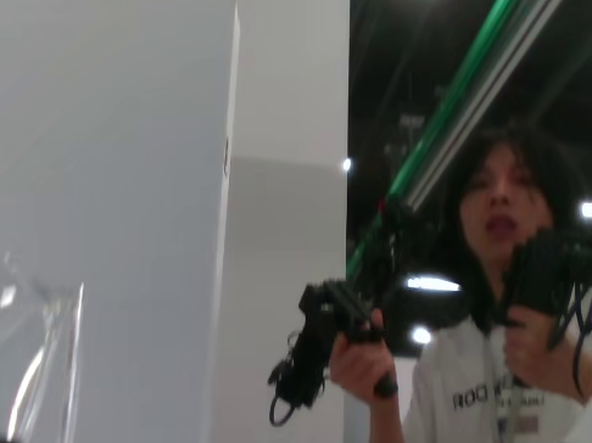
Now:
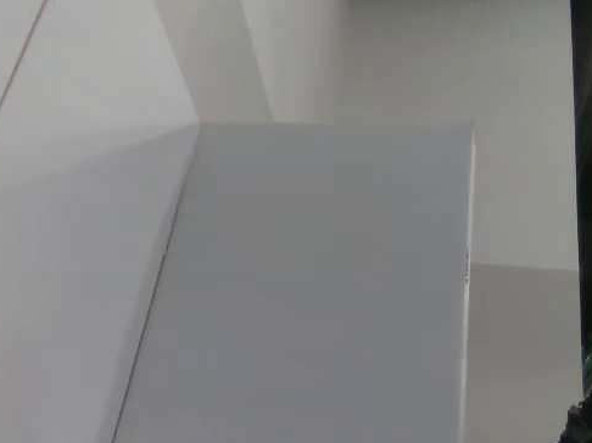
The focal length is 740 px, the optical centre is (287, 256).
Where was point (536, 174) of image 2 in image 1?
[312, 68]
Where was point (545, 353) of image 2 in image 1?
[313, 246]
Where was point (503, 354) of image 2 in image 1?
[275, 248]
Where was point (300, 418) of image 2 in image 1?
[36, 321]
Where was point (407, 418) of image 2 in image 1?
[157, 316]
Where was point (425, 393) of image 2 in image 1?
[177, 290]
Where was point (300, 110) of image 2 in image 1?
out of view
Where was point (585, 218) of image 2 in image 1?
[359, 118]
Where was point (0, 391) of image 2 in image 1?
out of view
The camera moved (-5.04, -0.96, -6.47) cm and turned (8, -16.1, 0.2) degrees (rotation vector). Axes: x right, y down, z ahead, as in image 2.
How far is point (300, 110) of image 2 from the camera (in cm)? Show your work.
In image 1: out of view, so can't triangulate
Depth ≈ 195.2 cm
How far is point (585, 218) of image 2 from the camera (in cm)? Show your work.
In image 1: (359, 118)
Lens distortion: small
With the camera's turn undone = (359, 118) rotated by (-8, 16.1, -0.2) degrees = (578, 217)
Shift in x = 578 - 585 = -7 px, too small to triangulate
Depth ≈ 542.3 cm
